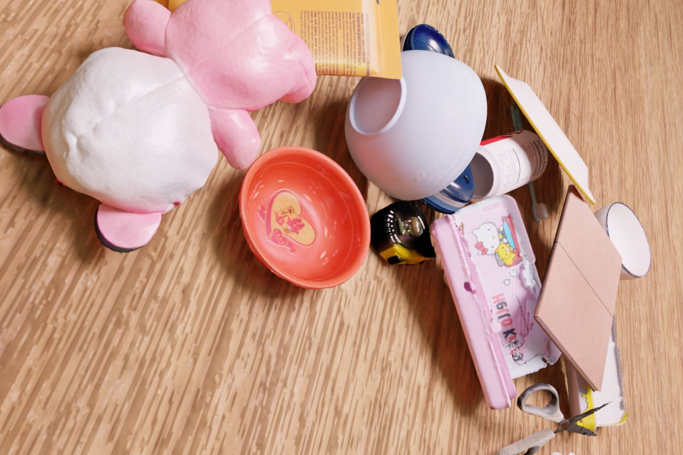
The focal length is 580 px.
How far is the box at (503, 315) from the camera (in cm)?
60.4
